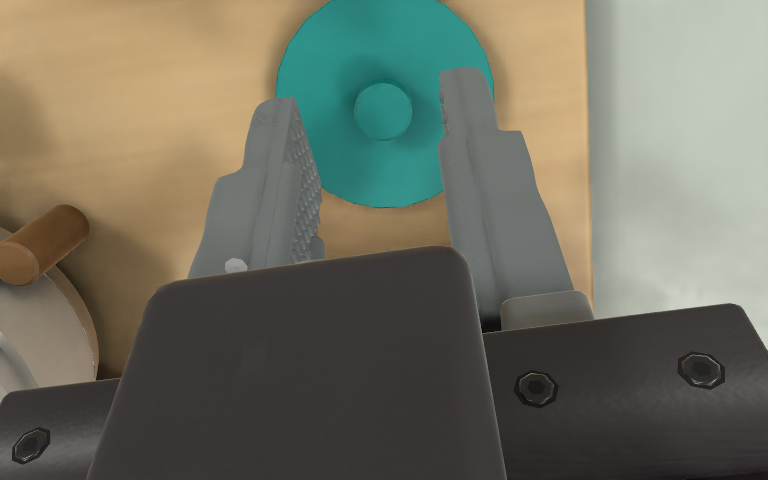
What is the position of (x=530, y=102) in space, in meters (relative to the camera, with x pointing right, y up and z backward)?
(0.049, 0.046, -0.205)

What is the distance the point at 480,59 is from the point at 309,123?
2.32 inches

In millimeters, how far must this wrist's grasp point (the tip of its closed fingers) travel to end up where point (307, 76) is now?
53

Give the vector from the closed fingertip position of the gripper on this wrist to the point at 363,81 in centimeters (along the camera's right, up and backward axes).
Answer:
(-0.5, 2.3, -4.1)

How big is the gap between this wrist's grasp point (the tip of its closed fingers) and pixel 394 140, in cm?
4.9

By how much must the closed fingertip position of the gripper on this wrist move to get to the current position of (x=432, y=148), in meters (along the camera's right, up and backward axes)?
(0.018, 0.003, -0.049)

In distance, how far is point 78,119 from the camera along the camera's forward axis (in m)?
0.213

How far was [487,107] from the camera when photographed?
0.130m

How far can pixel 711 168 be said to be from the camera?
230 mm

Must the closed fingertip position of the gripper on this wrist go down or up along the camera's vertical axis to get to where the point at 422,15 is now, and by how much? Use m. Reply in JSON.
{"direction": "up", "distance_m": 0.041}

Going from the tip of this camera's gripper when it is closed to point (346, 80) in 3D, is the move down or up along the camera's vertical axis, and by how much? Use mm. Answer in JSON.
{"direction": "up", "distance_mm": 24}

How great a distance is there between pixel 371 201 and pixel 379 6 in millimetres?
64

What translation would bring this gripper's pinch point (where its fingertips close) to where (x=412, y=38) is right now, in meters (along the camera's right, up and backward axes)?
(0.011, 0.035, -0.035)

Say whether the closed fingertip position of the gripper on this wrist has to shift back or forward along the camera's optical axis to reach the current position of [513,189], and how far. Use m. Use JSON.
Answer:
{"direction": "back", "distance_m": 0.048}

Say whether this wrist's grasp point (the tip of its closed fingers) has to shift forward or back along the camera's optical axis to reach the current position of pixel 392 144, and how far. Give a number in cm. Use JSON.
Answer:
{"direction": "forward", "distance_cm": 4.9}

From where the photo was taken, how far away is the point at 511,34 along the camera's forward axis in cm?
19.7

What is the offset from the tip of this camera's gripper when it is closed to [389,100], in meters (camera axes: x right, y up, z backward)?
(0.004, 0.015, -0.031)

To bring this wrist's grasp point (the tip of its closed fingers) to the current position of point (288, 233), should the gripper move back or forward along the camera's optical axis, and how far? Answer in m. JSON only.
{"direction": "back", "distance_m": 0.042}

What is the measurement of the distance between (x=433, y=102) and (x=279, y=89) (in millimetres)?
50

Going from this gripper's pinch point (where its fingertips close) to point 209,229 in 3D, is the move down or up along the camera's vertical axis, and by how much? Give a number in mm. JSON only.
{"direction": "down", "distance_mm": 26}
